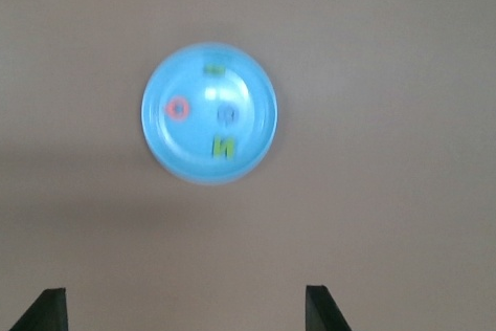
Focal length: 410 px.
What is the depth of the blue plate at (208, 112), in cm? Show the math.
True span ≈ 20.3 cm
Edges: (209, 43), (209, 182)
Span in the image = 182 - 43 = 139 px
Depth = focal length × true span / span in the image = 410 × 20.3 / 139 = 59.9 cm
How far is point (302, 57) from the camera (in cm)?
60.5
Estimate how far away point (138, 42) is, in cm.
60.5
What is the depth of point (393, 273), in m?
0.64
